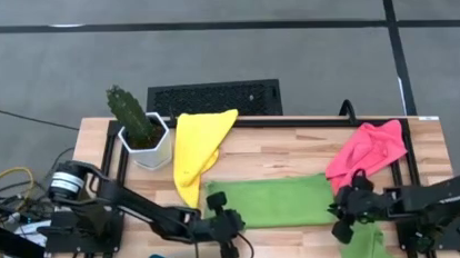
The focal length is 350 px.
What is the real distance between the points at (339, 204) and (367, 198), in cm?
9.9
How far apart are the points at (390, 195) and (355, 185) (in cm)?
14.4
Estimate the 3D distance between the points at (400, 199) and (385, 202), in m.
0.036
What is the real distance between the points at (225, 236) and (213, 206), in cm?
15.6
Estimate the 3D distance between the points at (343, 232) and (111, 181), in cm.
57.5
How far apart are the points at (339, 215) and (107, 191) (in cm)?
58.7
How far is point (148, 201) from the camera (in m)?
0.771
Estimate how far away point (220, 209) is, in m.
0.975
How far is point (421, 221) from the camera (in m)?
0.900
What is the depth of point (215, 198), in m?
0.968
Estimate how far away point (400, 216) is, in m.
0.812
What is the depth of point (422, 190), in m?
0.800
